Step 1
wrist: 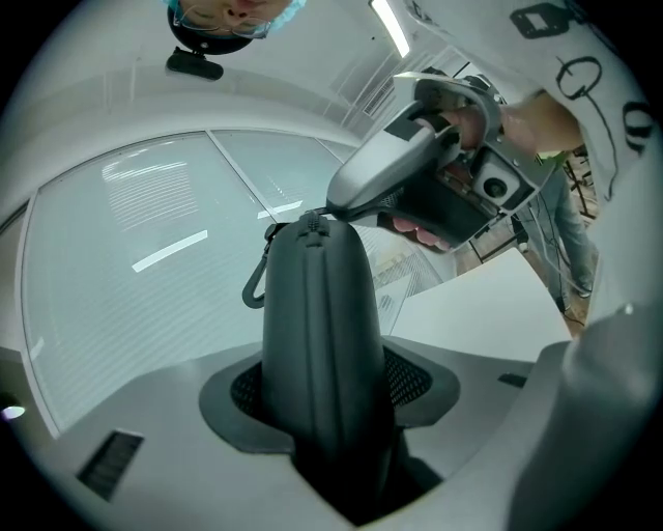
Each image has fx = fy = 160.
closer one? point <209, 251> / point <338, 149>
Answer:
point <209, 251>
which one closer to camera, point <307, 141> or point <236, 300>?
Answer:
point <236, 300>
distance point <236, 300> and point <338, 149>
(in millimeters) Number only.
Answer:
1898
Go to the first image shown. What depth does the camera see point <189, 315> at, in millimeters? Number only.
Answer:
320
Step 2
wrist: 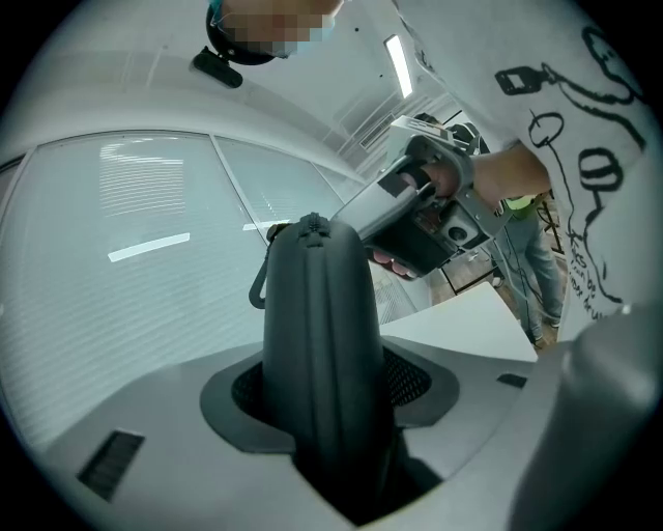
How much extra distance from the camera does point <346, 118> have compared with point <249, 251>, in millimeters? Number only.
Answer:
1751
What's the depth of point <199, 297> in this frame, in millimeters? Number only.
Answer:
374
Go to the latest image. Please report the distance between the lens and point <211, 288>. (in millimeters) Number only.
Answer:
413
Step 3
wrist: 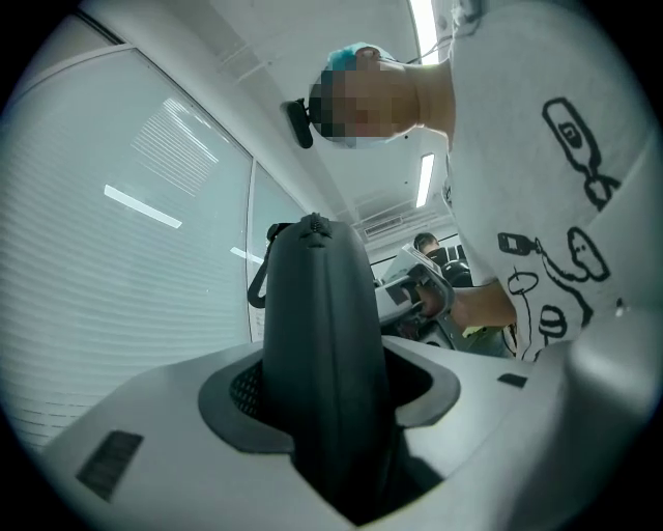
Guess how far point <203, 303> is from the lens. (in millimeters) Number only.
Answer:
403
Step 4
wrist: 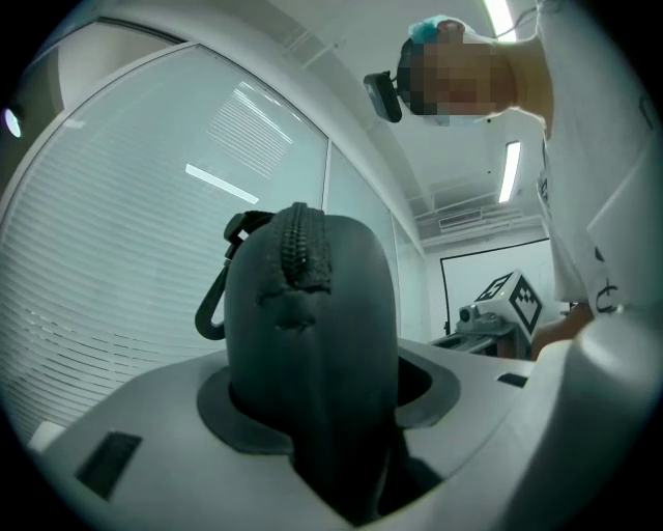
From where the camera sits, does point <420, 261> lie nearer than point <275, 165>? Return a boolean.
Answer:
false
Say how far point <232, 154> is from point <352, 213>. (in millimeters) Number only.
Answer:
769
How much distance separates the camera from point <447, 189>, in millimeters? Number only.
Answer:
2444
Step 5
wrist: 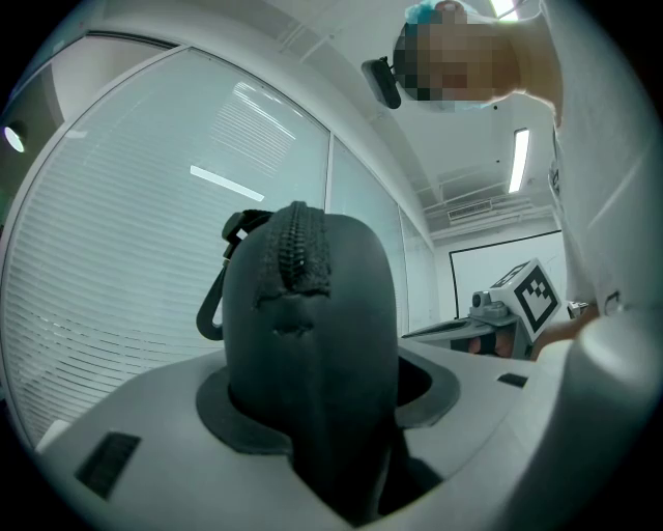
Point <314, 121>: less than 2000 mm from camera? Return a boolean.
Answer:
true
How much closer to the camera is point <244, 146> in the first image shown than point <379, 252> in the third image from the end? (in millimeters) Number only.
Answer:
3169
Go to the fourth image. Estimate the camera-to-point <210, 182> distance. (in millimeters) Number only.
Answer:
378
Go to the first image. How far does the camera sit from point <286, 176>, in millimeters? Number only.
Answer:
830
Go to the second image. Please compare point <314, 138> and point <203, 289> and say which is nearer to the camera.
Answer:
point <203, 289>
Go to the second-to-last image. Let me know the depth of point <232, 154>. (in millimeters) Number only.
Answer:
437
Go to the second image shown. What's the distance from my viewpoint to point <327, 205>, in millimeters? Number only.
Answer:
1285
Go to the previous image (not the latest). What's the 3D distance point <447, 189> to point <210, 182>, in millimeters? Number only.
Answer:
3522
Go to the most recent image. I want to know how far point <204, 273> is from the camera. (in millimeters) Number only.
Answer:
349
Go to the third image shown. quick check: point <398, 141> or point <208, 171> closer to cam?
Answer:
point <208, 171>
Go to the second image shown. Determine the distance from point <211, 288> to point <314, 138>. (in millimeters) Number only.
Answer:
3214
